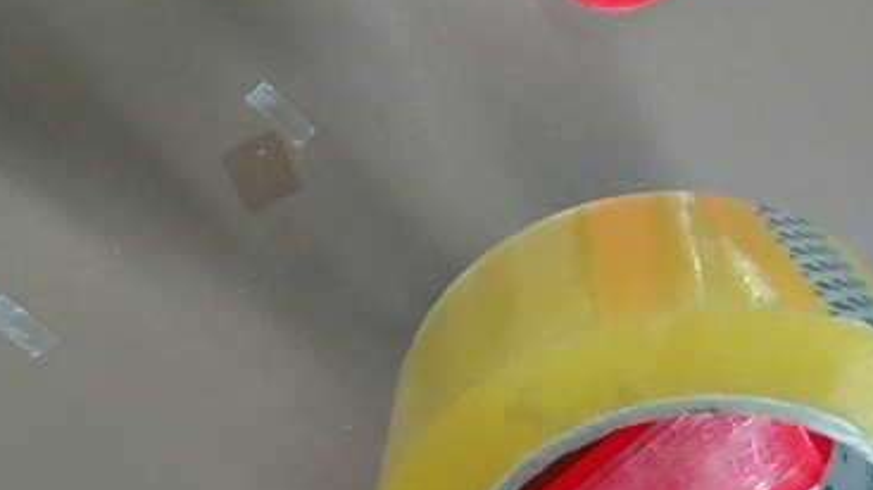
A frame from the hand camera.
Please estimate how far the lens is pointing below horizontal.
Roughly 51°
